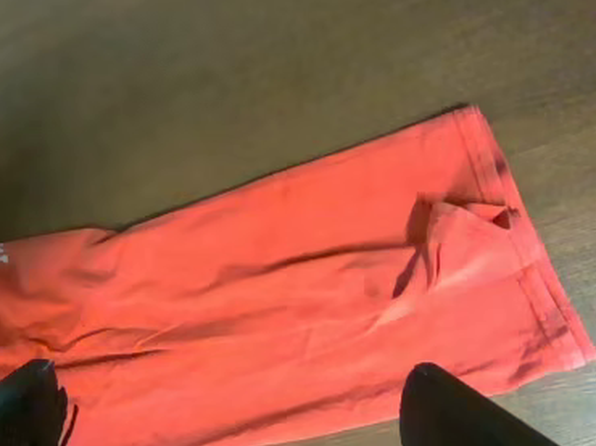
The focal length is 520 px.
Input: How far forward along the gripper's axis does the cloth @ [237, 321] sit relative to the gripper's fingertips?
Output: 28.3cm
Input: how much left or right till im lined up with the cloth @ [237, 321]
Output: right 0.4cm
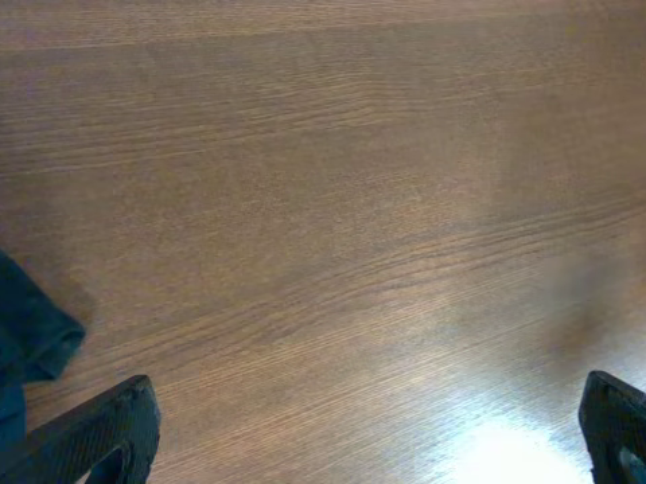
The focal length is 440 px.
Input: How far forward along the gripper's axis does the dark garment @ [16, 336] sit relative to the gripper's fingertips?
Output: 15.1cm
Input: how much left or right till im lined up with the dark garment @ [16, 336]
Output: left 22.8cm
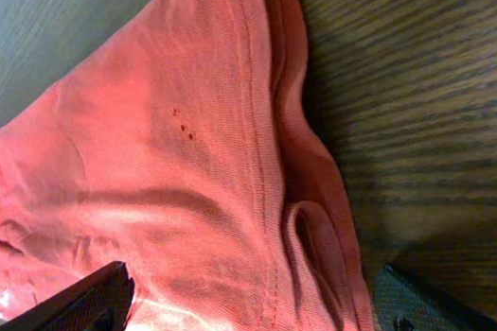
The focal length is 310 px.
Input: How far forward along the gripper's axis does the cloth @ [160, 170] sit relative to the gripper's fingertips?
Output: 6.5cm
Input: how much left or right till im lined up with the cloth @ [160, 170]
Output: left 4.6cm
